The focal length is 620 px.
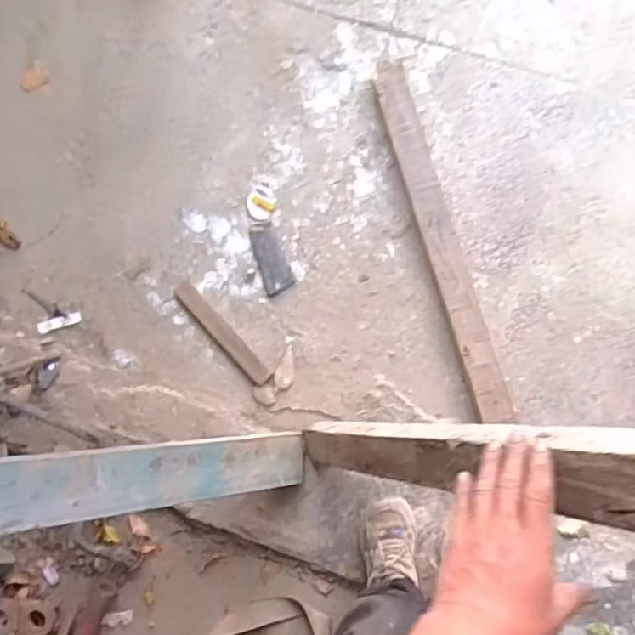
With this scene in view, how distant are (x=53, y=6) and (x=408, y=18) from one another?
29.48 inches

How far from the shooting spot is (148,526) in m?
1.265

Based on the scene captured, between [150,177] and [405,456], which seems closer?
[405,456]

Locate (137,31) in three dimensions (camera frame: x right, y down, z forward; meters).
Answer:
(-0.378, -0.598, 1.304)

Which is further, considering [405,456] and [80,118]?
[80,118]

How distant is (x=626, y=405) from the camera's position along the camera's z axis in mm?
1196

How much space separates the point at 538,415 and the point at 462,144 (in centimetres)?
55.1

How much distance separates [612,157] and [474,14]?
0.396 meters

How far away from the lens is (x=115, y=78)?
51.25 inches

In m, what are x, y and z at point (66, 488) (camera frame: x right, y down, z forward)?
(-0.361, 0.246, 0.865)

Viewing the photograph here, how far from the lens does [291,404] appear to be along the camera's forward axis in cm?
123.1

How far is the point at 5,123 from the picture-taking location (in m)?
1.311

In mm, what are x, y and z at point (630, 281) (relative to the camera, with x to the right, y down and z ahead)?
(603, -68, 1210)

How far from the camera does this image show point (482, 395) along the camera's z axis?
1.161 m

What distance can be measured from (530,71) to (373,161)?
0.351 metres

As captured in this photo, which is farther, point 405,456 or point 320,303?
point 320,303

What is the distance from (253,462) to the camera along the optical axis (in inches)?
43.51

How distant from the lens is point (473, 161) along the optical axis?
48.99 inches

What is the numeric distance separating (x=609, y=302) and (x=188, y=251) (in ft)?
2.757

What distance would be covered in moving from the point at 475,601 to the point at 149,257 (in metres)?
0.992

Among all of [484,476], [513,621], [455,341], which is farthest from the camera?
[455,341]

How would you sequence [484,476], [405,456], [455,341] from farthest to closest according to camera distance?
[455,341] > [405,456] > [484,476]

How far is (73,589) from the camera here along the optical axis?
1265mm
